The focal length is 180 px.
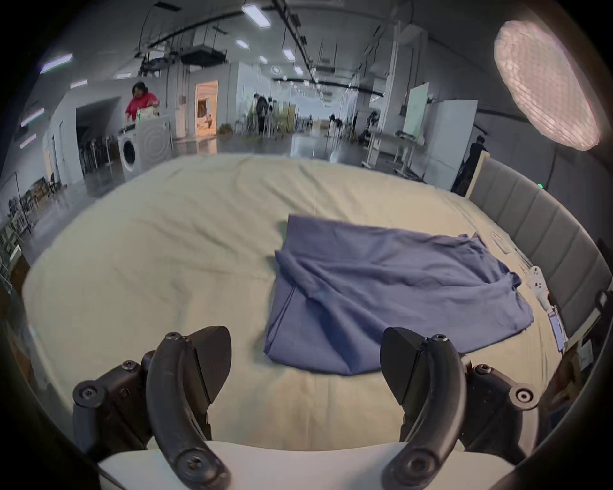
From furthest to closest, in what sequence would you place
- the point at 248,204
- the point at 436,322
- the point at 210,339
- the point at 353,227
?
1. the point at 248,204
2. the point at 353,227
3. the point at 436,322
4. the point at 210,339

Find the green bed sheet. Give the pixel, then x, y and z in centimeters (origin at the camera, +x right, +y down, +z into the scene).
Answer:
(149, 265), at (-26.4, 3.3, 22.8)

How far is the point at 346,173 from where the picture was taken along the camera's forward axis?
0.707 meters

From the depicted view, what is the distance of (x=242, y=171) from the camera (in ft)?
1.953

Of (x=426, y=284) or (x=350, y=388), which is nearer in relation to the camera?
(x=350, y=388)

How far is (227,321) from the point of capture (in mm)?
187

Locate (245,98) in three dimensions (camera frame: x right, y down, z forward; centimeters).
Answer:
(-223.2, -538.4, 495.5)

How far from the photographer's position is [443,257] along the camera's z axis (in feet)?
1.075

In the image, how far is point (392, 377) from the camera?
2.91 inches

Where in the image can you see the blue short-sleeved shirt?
[391, 292]

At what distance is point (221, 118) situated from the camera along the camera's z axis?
507.2 centimetres

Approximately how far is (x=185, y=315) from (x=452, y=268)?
1.567 feet

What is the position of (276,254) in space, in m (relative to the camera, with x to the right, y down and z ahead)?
(-0.046, 0.014, 0.273)

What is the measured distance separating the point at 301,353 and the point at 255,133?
21.572ft

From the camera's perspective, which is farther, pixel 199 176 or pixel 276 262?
pixel 199 176

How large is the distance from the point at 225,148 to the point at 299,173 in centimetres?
384.3

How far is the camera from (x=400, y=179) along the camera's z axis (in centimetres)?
79.9

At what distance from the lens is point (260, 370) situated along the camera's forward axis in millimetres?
150

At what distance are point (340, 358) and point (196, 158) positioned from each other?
3.468 ft
